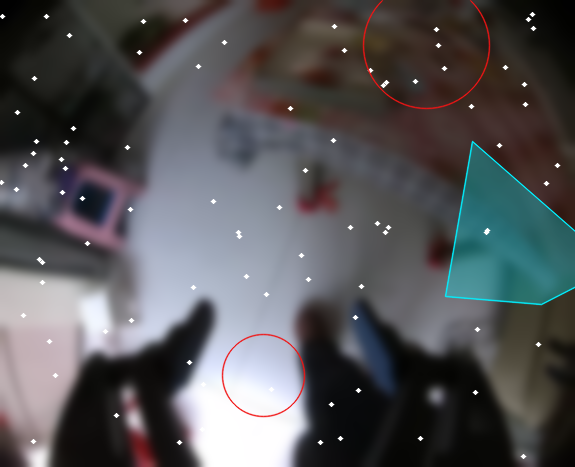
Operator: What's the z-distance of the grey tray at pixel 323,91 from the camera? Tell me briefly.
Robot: Estimated at 25.7 cm.
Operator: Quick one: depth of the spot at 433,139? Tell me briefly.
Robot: Roughly 26.6 cm.
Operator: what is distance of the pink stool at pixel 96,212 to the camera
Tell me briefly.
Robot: Approximately 87.3 cm.
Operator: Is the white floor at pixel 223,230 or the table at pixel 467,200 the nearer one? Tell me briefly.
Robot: The table, I think.
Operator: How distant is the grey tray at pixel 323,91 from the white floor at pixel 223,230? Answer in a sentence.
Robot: That's roughly 69.6 cm.
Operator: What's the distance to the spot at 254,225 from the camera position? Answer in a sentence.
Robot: The camera is 85.2 cm from the spot at 254,225.
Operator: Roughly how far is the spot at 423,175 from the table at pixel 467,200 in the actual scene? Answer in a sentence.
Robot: It's about 8.2 cm.
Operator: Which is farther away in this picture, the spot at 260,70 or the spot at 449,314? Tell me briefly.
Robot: the spot at 449,314
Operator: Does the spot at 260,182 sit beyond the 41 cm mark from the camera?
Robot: yep
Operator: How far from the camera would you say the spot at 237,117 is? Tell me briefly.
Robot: Approximately 31.6 cm.
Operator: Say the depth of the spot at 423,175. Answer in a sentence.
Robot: It's about 25.4 cm away.
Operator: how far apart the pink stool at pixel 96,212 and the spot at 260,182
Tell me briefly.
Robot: Best guess: 91.9 cm.
